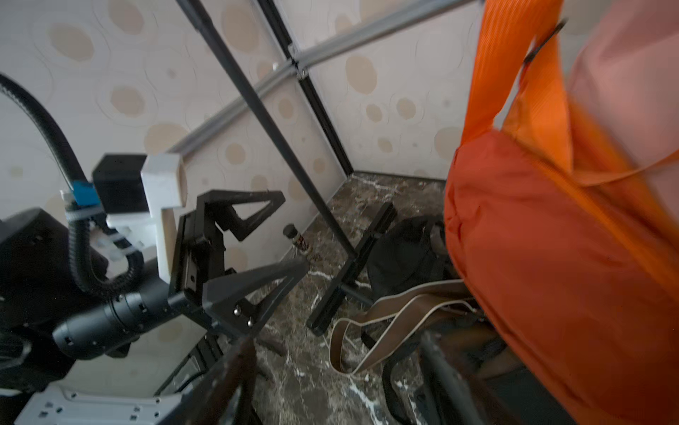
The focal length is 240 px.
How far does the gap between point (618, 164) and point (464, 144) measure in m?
0.102

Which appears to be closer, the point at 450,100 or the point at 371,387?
the point at 371,387

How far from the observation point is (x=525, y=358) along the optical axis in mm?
199

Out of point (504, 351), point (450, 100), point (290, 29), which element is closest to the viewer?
point (504, 351)

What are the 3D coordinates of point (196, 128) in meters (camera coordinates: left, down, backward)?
(0.366, -0.200, -0.613)

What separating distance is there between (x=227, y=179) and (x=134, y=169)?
1.911 ft

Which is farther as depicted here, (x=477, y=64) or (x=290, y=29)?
(x=290, y=29)

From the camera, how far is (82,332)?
18.4 cm

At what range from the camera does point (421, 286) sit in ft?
1.499

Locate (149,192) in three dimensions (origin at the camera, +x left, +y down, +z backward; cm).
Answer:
(12.1, -1.1, -15.2)

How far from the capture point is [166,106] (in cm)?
56.8

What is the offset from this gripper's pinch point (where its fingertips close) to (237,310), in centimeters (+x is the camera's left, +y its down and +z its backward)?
(7.7, 1.9, -8.3)

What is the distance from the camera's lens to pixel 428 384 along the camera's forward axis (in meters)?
0.085

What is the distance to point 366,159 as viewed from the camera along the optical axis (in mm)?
911

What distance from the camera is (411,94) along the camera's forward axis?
0.620 m

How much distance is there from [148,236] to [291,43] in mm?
741

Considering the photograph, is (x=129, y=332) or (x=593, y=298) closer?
(x=593, y=298)

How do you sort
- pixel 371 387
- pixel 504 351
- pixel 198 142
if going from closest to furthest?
pixel 504 351, pixel 371 387, pixel 198 142

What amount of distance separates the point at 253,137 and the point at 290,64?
24.3 cm

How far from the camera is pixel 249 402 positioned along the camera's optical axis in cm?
8.6

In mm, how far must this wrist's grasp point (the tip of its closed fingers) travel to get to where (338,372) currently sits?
445

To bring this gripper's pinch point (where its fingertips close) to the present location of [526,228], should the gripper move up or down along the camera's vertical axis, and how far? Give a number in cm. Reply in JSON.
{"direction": "up", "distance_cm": 3.8}

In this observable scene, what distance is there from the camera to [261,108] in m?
0.384

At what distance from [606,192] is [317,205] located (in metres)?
0.412

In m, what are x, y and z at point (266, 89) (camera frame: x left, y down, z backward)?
(0.213, -0.336, -0.705)

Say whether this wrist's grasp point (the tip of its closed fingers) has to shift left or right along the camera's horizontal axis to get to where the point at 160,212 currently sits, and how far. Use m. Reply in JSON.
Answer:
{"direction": "left", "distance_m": 0.122}

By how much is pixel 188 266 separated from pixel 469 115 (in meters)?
0.254
